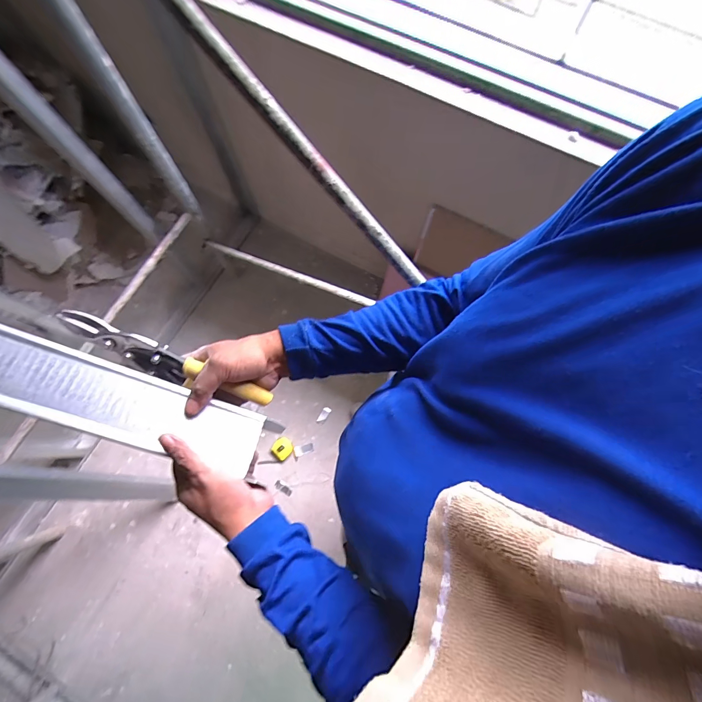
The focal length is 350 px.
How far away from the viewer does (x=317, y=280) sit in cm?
81.1

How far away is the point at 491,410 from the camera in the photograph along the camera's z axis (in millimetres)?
233

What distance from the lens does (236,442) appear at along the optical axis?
397 mm

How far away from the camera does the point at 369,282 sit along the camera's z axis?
1490mm

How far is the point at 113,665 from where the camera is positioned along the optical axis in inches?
45.96

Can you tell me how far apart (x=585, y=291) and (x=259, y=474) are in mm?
1251

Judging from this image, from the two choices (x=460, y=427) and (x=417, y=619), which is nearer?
(x=417, y=619)

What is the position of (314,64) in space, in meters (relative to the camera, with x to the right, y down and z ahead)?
(-0.078, -0.613, 0.753)

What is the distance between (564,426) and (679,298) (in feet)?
0.261

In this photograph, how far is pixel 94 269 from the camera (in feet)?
4.572

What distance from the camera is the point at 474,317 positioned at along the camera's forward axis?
0.895 feet

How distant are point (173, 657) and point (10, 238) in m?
1.577

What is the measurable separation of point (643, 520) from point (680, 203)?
0.516ft

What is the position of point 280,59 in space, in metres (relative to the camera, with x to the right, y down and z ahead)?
(-0.157, -0.650, 0.785)

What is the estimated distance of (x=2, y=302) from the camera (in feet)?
2.695

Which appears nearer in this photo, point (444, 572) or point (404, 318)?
point (444, 572)

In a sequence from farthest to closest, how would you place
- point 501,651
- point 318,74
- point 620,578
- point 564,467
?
point 318,74
point 564,467
point 501,651
point 620,578

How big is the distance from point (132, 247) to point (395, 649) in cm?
162.3

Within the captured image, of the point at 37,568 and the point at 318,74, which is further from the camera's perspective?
the point at 37,568

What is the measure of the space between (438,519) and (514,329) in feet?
0.425

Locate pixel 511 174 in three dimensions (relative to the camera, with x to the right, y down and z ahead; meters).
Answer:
(0.343, -0.377, 0.752)

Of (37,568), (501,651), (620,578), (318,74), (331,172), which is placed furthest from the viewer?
(37,568)

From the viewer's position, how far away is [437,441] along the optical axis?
27.0cm
